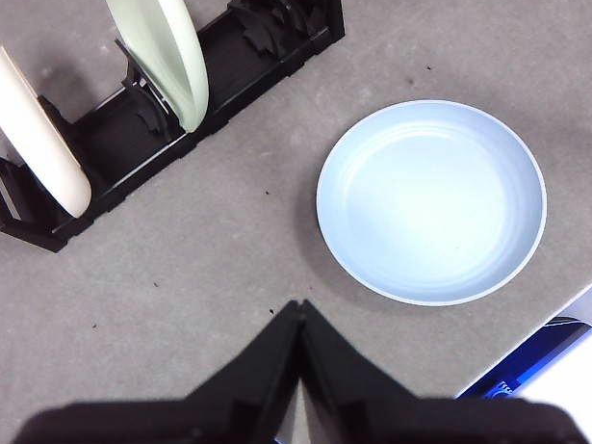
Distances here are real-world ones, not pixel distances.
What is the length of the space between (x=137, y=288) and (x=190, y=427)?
422mm

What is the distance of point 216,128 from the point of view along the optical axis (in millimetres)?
489

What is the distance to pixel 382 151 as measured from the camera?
17.35 inches

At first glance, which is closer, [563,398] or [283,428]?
[283,428]

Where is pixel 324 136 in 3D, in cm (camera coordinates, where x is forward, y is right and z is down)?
(46.6, 3.1, -9.1)

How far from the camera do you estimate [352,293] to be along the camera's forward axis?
40.5 cm

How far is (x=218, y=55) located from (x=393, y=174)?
10.20 inches

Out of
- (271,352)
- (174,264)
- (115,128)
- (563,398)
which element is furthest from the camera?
(115,128)

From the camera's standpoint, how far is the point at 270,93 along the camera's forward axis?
1.630 feet

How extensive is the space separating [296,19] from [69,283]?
1.234 feet

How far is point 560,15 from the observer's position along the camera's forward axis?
460 millimetres

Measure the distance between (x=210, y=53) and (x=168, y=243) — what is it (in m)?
0.237

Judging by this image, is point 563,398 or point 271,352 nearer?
point 271,352

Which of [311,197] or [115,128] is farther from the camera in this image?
[115,128]

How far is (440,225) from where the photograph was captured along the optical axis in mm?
406

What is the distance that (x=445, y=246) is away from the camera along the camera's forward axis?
1.310 ft

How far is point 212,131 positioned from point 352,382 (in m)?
0.440

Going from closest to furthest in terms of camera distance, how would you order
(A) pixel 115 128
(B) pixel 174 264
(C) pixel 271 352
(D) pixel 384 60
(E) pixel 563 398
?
(C) pixel 271 352, (E) pixel 563 398, (B) pixel 174 264, (D) pixel 384 60, (A) pixel 115 128

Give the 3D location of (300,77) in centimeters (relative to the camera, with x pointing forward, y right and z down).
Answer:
(49.7, 0.5, -16.4)

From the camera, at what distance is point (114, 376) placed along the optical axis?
41.9 centimetres

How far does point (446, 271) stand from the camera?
0.391m

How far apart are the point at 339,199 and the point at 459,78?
0.184 metres

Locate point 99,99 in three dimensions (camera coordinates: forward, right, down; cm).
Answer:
(54.3, -24.1, -15.0)
